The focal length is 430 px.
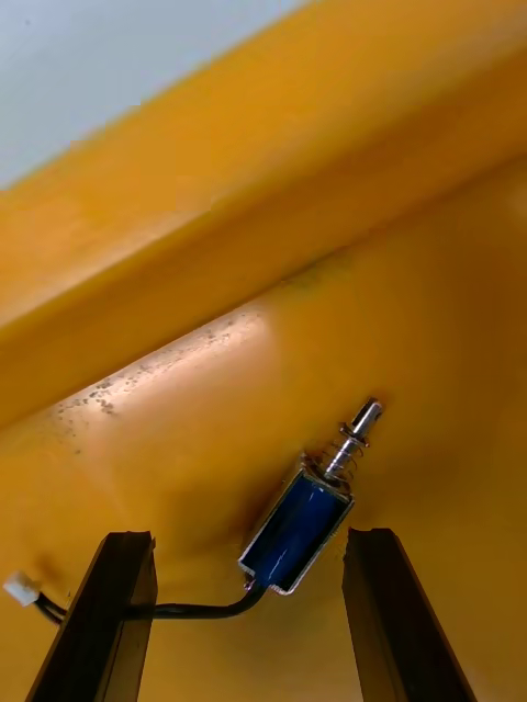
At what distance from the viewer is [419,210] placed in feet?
0.352

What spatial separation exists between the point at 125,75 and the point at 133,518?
0.124 meters

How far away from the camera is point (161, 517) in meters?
0.121

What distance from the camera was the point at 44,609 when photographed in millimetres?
121

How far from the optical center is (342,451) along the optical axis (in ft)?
0.375

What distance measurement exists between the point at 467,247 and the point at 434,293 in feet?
0.046

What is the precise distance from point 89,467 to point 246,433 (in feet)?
0.153

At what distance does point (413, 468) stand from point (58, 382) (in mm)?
91

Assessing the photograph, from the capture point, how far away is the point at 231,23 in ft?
0.374

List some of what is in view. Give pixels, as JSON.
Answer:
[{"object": "bin wall", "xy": [219, 221]}]

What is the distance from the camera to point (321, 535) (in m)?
0.103

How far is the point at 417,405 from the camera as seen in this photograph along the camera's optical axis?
112mm

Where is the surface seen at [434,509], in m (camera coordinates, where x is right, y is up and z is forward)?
(0.048, -0.045, 0.113)

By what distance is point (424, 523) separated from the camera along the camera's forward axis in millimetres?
113

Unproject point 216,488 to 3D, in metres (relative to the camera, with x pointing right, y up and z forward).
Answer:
(-0.010, -0.041, 0.119)
